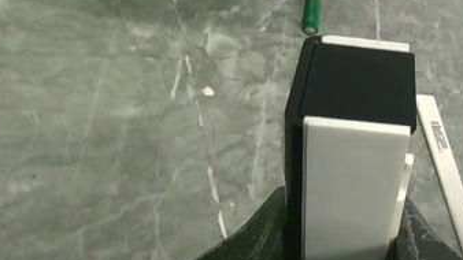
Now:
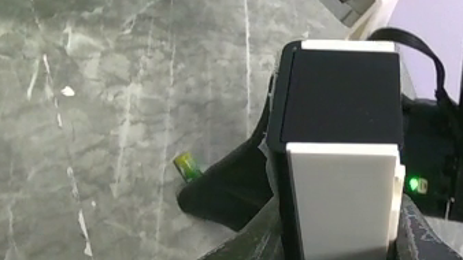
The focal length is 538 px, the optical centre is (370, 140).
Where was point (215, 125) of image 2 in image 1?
hidden
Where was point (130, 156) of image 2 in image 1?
[266, 156]
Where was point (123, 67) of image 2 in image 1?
[260, 65]
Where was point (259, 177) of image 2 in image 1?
hidden
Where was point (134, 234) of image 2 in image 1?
hidden
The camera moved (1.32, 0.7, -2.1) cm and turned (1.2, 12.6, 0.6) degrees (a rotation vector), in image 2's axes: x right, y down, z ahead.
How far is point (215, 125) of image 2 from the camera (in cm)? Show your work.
Match in image 1: hidden, so can't triangulate
Depth by eye: about 37.4 cm
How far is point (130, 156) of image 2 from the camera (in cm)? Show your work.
Match in image 1: (266, 156)
Lens distortion: small
With the camera's turn undone = (266, 156) rotated by (-1.2, -12.6, -0.6) degrees = (136, 171)
Shift in y = 171 - 156 = 15 px
Pixels from centre = 171 - 140 = 31 px
Depth = (focal length * move down - pixels from centre * move ahead) / shift = (538 * 0.7 - 31 * (-2.1)) / 15 = (376.6 - (-65.1)) / 15 = 441.7 / 15 = 29.4 cm
